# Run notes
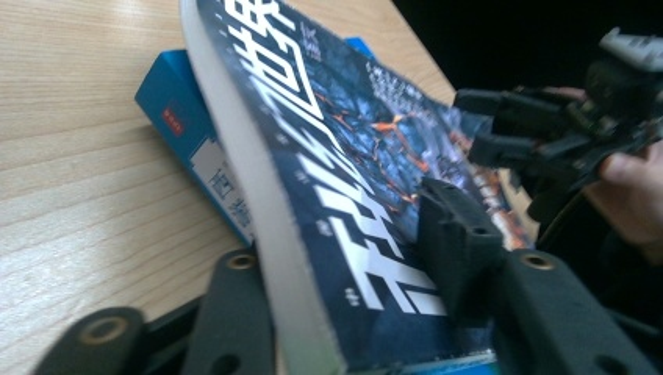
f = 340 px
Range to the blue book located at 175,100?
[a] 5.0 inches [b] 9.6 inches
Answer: [a] 5.0 inches
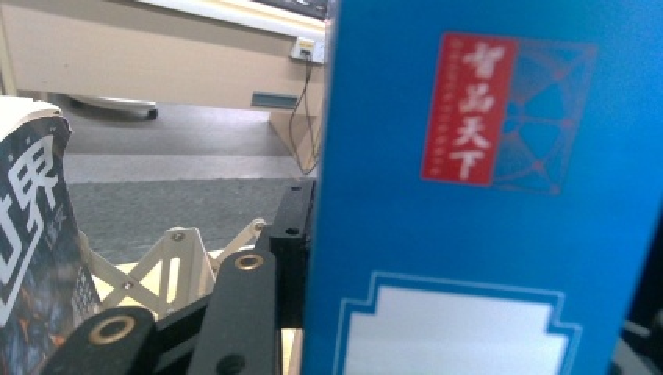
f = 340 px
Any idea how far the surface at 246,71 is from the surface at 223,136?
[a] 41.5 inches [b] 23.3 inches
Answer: [b] 23.3 inches
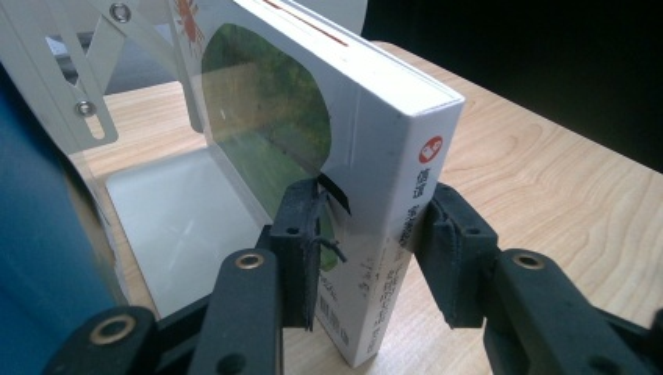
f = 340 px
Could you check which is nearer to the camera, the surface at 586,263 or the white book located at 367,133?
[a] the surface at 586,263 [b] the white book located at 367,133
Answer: [b] the white book located at 367,133
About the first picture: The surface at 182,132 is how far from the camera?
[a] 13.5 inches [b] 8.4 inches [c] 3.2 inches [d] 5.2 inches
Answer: [d] 5.2 inches
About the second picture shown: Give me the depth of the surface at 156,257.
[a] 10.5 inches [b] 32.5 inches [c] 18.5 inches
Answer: [a] 10.5 inches
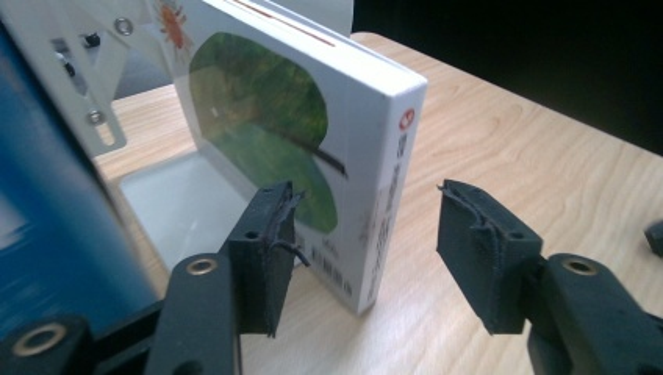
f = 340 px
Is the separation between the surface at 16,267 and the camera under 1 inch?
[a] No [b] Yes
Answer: [a] No
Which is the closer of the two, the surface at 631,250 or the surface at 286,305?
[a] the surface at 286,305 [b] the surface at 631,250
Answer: [a] the surface at 286,305
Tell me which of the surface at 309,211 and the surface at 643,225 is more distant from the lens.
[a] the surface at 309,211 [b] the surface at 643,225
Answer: [b] the surface at 643,225
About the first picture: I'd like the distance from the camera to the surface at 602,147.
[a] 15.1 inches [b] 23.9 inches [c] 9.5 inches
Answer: [c] 9.5 inches
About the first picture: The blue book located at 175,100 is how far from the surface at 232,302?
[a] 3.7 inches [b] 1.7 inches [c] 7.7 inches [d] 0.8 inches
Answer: [a] 3.7 inches
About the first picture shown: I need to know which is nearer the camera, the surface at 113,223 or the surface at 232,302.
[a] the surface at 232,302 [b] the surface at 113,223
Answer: [a] the surface at 232,302
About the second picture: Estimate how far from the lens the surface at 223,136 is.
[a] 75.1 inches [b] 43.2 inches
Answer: [a] 75.1 inches
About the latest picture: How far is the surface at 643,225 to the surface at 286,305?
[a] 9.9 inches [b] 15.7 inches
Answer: [a] 9.9 inches
